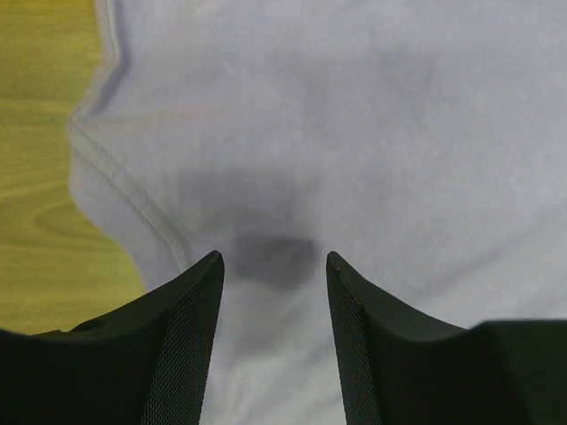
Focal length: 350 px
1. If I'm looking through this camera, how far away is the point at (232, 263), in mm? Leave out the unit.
169
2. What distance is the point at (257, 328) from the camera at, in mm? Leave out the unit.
179
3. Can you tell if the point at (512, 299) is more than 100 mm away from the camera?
Yes.
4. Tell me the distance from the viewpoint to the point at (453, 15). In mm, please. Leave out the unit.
143
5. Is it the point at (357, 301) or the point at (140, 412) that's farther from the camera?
point at (357, 301)
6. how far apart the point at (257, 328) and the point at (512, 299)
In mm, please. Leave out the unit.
131
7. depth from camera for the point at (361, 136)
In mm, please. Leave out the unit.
155
